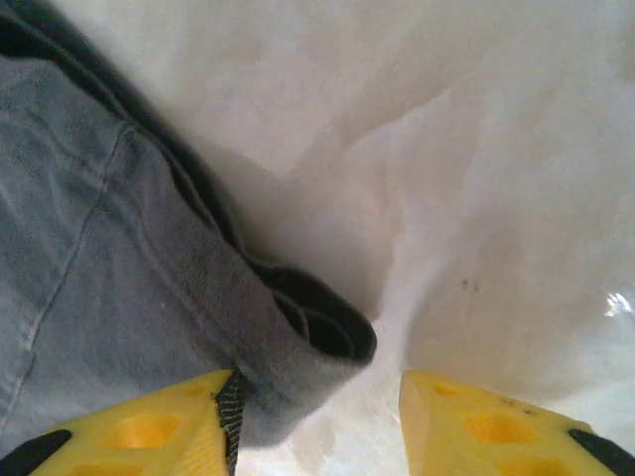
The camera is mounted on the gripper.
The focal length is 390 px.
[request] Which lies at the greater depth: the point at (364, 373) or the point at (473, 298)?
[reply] The point at (364, 373).
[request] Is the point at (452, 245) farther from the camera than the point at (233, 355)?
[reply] No.
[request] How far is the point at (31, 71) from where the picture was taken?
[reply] 101 mm.
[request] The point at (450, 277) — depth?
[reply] 84 mm.
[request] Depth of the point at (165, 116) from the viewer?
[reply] 96 mm.
